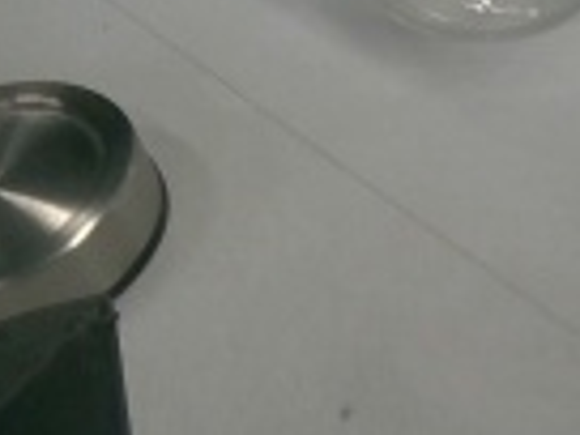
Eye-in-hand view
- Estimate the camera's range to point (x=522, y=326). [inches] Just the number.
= 7.9
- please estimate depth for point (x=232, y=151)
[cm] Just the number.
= 26.1
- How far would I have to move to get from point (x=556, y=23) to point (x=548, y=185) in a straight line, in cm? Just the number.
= 6.7
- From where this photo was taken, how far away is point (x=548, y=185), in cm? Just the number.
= 22.8
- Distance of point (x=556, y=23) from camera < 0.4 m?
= yes
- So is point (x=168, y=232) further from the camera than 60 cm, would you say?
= no
